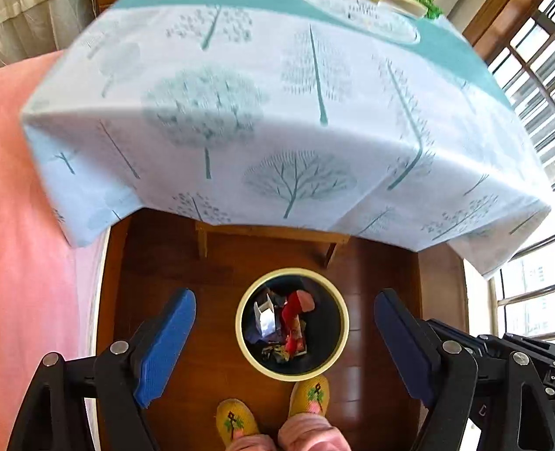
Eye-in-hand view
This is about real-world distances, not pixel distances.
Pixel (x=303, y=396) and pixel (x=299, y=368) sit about 20.0 centimeters from each other.
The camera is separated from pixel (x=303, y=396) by 66.9 centimeters.
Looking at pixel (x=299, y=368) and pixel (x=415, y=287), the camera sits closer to pixel (x=299, y=368).
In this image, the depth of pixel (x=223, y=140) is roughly 19.3 centimeters.
